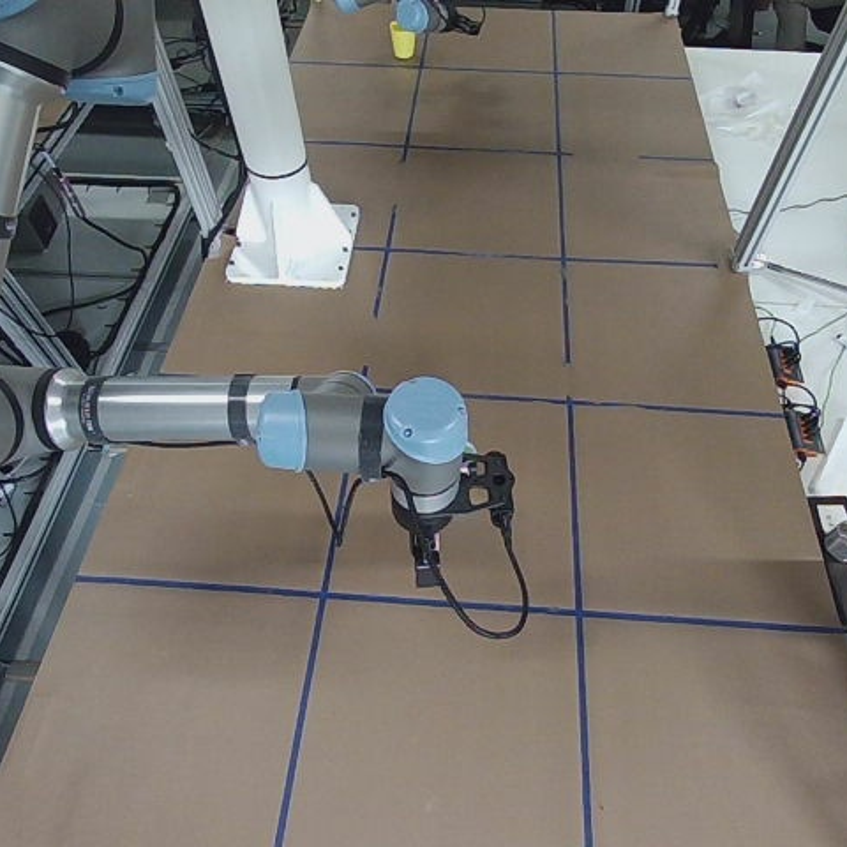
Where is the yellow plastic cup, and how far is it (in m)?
(403, 41), 1.913 m
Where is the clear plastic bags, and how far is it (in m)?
(742, 112), 1.954 m
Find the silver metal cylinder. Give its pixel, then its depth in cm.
(840, 542), 108.2 cm
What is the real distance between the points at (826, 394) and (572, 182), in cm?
77.1
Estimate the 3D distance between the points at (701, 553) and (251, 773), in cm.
75.2
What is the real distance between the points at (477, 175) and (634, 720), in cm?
128.0
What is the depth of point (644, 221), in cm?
155.5
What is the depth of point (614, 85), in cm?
189.9
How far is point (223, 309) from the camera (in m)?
1.377
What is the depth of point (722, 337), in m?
1.335
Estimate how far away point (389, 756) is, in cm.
89.5
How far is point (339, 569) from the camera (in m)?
1.050
